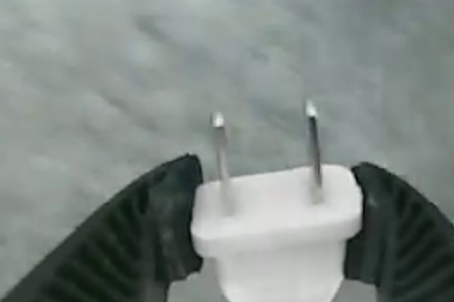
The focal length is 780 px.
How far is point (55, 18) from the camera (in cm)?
15.9
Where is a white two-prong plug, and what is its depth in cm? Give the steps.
Position in the image: (274, 232)
Endpoints: (191, 228), (343, 261)
Span in the image = √((343 − 191)² + (261 − 228)²) = 156 px
Physical span ≈ 2.4 cm
Distance from the camera = focal length × physical span / span in the image = 780 × 2.4 / 156 = 12.0 cm
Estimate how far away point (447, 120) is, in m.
0.172
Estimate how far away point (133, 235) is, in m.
0.109
